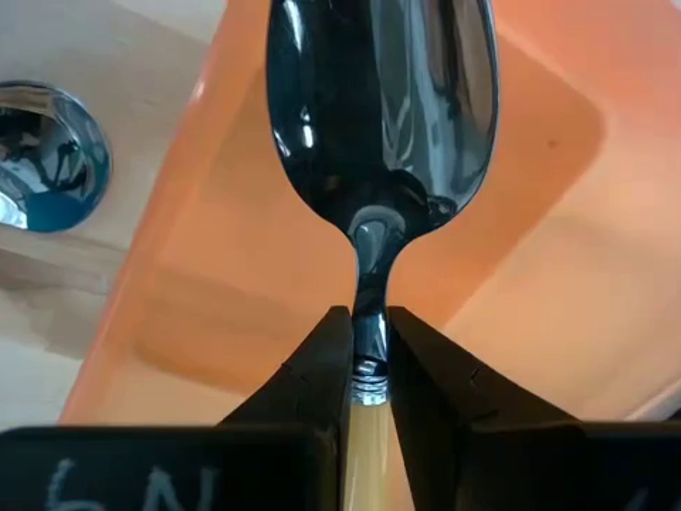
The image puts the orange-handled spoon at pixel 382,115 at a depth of 3.6 inches.
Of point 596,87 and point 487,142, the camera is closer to point 487,142.
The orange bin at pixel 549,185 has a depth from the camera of 6.2 inches.
